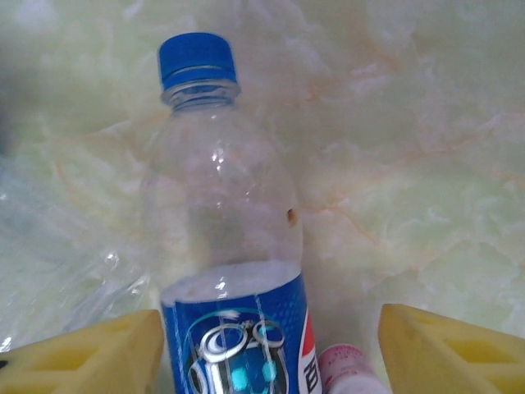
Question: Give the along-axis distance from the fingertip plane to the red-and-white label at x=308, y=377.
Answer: 9mm

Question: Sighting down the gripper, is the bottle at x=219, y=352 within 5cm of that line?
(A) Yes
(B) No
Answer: A

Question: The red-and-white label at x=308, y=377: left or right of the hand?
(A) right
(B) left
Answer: A

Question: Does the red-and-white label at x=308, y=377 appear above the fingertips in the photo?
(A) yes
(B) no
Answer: B

